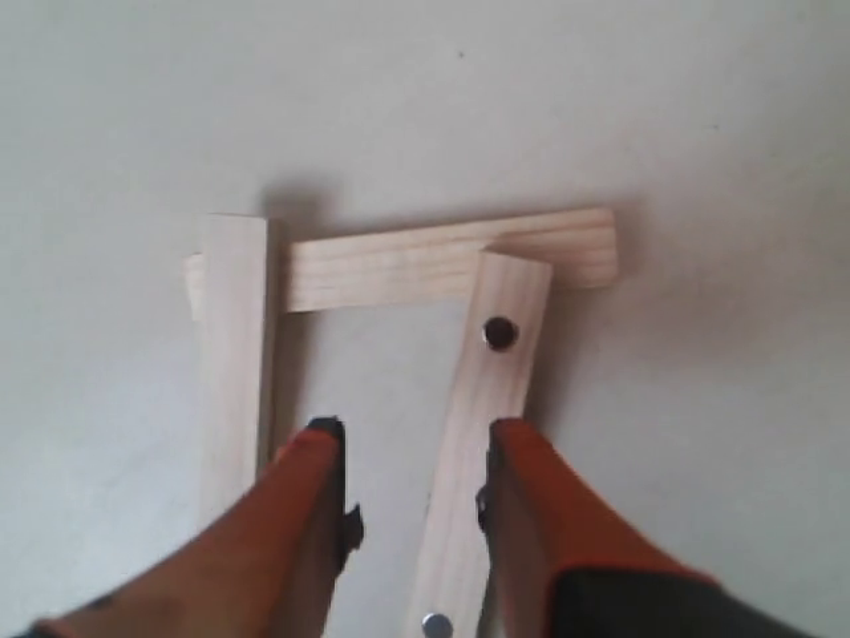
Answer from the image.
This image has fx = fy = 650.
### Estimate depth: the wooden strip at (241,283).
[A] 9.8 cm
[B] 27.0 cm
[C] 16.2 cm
[C]

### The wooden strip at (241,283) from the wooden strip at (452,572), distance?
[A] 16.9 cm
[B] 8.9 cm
[B]

